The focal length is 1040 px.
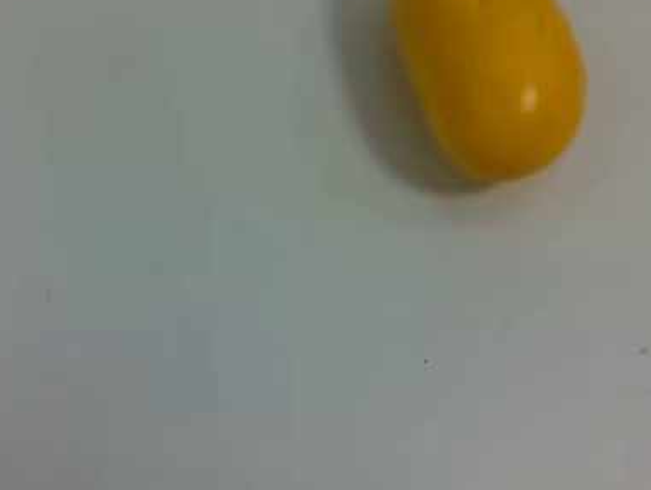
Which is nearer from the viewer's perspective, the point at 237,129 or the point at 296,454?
the point at 296,454

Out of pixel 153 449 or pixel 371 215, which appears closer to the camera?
pixel 153 449

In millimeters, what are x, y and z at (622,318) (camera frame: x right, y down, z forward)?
(105, 26, 379)

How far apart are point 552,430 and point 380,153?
4.70 inches

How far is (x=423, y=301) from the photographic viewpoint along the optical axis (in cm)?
37.5

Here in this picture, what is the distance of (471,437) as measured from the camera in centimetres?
35.4

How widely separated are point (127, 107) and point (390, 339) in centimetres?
13.7

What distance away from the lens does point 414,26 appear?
14.87 inches

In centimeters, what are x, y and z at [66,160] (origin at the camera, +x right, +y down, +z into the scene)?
(-9.8, -3.2, 38.9)

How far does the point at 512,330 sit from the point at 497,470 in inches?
1.98

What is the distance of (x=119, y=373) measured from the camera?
0.353m

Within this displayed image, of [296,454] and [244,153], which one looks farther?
[244,153]

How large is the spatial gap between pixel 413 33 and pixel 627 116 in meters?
0.100

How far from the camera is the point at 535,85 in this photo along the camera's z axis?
0.360 meters

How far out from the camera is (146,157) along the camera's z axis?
39.3 centimetres

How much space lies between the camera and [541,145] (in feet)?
1.203

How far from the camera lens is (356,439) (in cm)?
35.1

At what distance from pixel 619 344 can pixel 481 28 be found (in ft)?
0.395

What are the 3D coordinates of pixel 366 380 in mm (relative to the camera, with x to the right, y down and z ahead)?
(14, 46, 360)

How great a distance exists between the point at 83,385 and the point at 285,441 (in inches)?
2.78

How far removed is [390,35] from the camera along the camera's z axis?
0.428 metres
